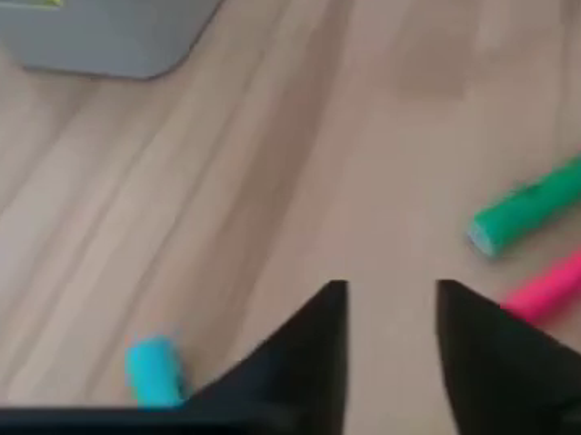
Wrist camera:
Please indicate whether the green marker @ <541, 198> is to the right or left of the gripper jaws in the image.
Right.
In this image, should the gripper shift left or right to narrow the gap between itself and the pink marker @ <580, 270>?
Right.
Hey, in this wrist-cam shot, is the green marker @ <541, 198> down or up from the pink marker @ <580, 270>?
Up.
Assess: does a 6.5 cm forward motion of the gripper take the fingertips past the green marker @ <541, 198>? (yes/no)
No.
